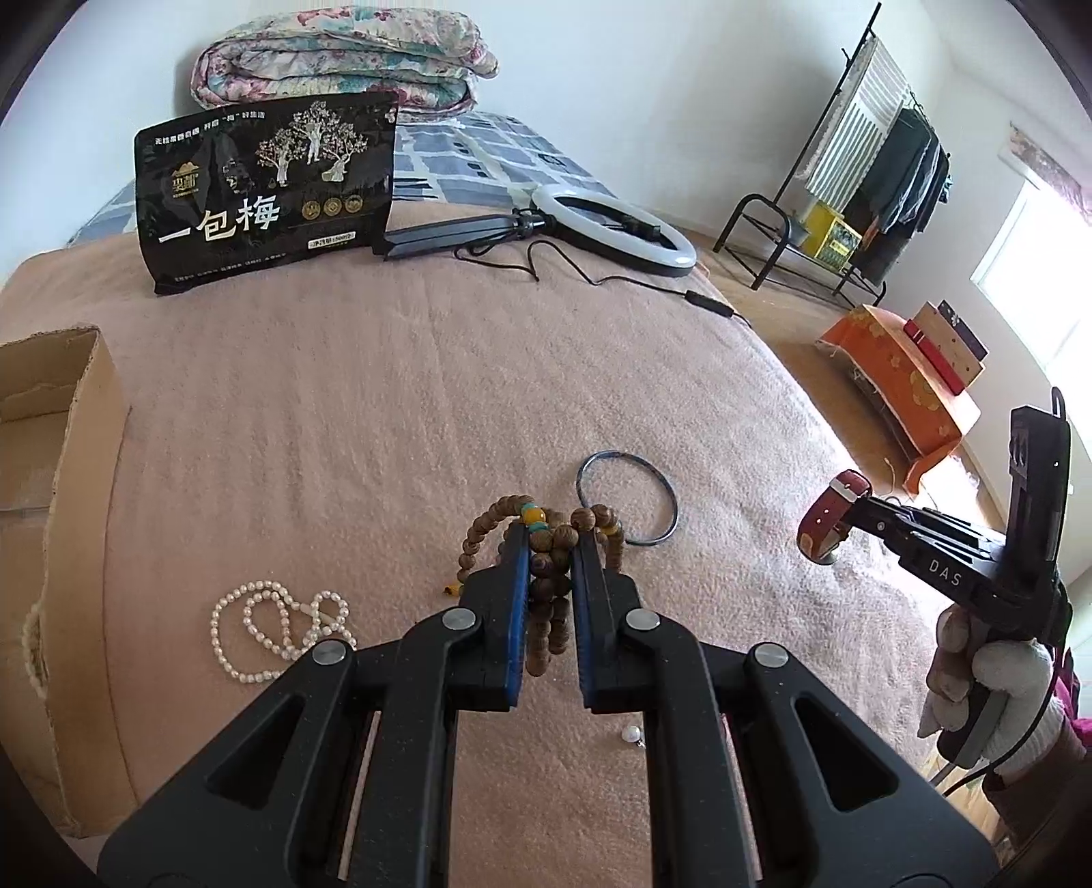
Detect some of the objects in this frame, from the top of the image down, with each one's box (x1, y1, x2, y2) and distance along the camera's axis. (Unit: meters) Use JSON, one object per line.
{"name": "white ring light", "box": [531, 184, 697, 275], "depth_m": 0.507}
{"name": "yellow box", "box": [801, 202, 861, 272], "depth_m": 1.641}

